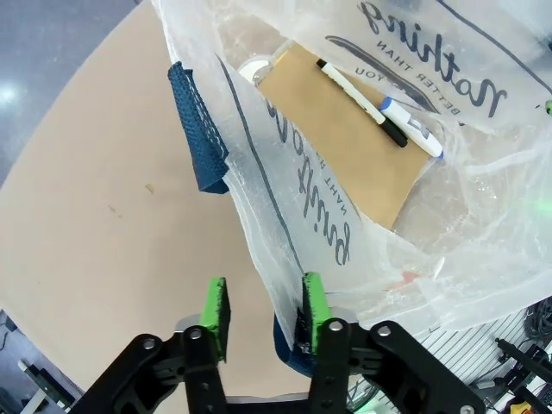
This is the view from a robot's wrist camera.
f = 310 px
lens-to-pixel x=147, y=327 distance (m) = 0.396
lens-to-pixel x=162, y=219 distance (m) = 0.370
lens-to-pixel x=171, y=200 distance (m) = 0.366
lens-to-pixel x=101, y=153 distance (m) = 0.347
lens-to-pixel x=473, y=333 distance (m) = 0.325
